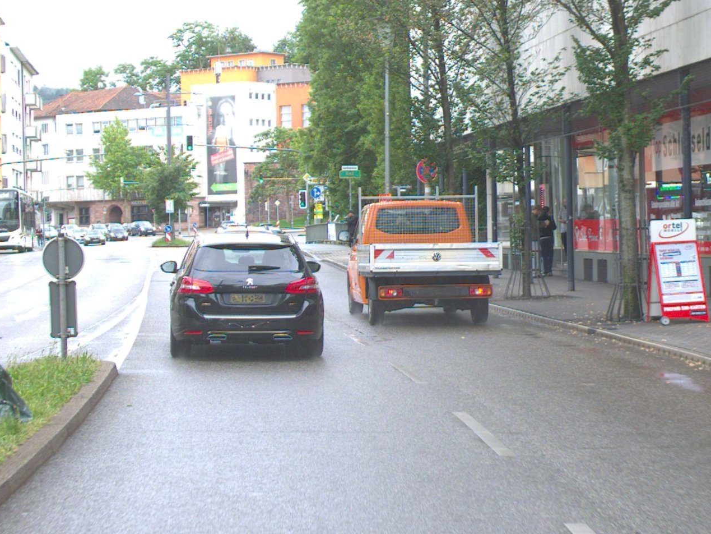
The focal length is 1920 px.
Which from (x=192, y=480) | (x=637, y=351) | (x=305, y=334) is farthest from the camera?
(x=637, y=351)

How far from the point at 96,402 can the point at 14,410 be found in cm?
218

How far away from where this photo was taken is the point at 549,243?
141ft

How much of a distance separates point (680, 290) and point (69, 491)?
1651 centimetres

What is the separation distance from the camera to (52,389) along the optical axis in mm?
15875

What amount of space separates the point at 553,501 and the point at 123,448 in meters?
3.49

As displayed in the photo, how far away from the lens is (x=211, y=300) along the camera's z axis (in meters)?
21.0

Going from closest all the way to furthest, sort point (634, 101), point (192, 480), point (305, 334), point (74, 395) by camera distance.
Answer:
point (192, 480) < point (74, 395) < point (305, 334) < point (634, 101)

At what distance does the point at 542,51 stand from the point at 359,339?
17256mm

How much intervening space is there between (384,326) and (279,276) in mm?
7880

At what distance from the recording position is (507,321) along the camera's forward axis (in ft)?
95.0

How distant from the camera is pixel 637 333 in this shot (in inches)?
984

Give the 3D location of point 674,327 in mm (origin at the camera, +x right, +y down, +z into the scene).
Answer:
(4292, 810, 25790)

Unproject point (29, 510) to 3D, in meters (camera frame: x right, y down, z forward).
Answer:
(-1.76, 1.30, 10.40)

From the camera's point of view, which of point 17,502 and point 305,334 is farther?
point 305,334

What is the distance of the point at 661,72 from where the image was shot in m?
31.6

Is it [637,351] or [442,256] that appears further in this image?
[442,256]

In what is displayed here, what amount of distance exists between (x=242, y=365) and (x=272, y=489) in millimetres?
9872

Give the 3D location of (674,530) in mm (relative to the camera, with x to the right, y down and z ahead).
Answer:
(1624, 1334, 9778)

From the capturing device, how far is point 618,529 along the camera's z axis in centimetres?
988

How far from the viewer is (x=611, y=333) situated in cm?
2612

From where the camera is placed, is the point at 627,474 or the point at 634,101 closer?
the point at 627,474

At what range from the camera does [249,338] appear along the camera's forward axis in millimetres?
21020
